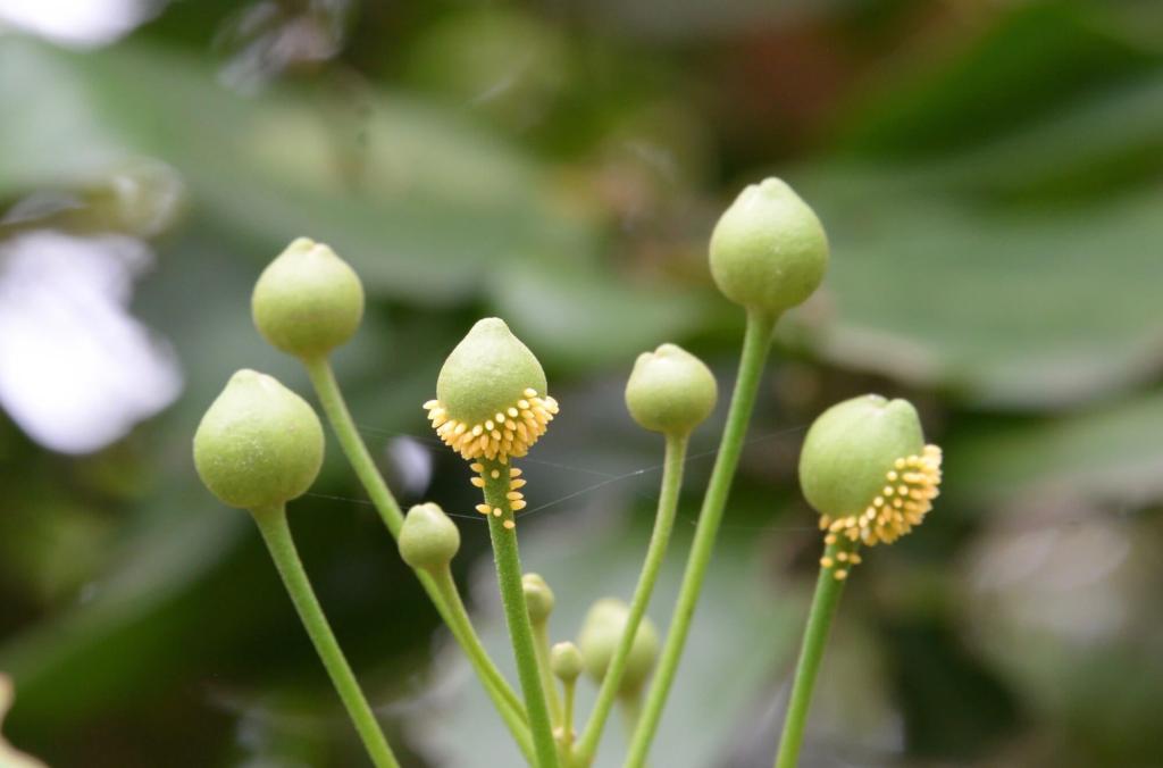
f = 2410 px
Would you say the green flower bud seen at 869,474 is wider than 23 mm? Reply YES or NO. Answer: NO
